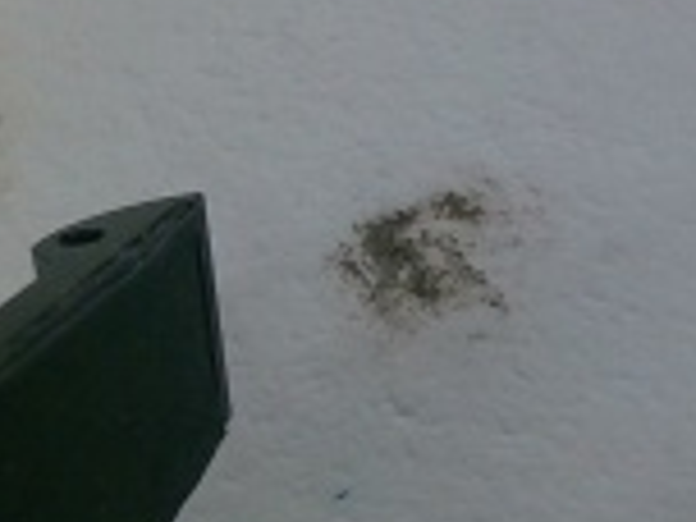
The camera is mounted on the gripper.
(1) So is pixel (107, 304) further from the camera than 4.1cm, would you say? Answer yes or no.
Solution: yes
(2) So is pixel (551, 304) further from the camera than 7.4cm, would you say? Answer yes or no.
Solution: yes
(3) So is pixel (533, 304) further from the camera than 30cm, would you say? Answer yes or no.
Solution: no
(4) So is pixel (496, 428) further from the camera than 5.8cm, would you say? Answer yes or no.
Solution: yes
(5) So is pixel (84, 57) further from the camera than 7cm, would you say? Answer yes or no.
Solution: yes
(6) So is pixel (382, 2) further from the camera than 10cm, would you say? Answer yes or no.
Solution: yes
